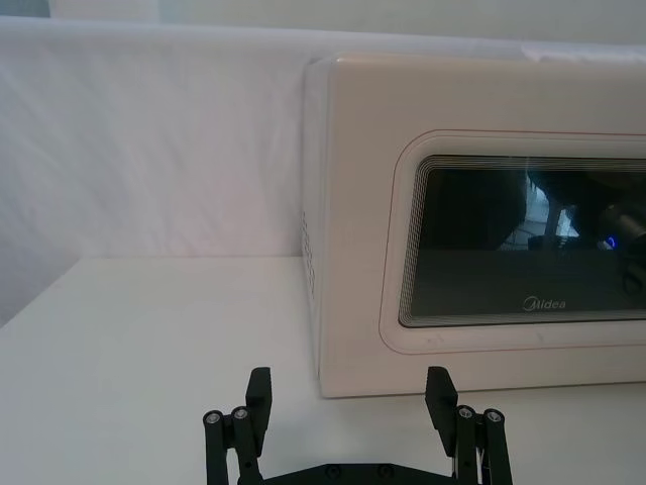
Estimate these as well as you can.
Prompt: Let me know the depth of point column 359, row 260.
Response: 25.7 centimetres.

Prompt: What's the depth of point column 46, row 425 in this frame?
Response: 28.2 centimetres.

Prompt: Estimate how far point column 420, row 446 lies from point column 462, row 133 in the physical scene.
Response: 20.8 centimetres.

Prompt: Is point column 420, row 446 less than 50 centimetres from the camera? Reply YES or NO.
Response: YES.

